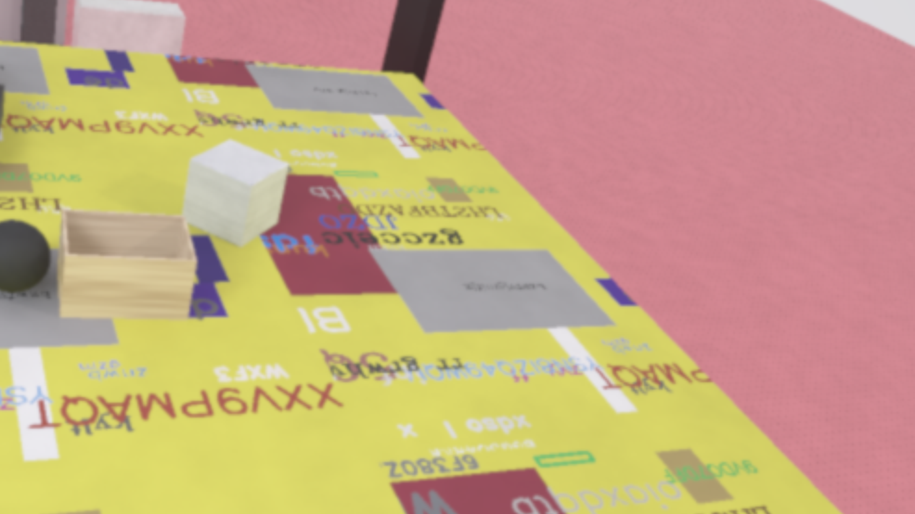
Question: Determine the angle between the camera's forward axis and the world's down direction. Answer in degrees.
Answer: 63 degrees.

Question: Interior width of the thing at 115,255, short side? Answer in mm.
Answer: 47 mm.

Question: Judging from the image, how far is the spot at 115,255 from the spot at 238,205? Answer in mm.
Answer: 87 mm.

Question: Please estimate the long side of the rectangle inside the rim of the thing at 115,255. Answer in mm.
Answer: 65 mm.

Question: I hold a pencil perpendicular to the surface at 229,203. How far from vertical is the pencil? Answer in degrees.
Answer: 90 degrees.

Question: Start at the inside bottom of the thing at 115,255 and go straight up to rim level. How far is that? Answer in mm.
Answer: 37 mm.

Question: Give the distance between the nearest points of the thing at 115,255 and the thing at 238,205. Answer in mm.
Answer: 54 mm.

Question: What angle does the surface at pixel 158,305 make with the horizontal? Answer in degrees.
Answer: 90 degrees.

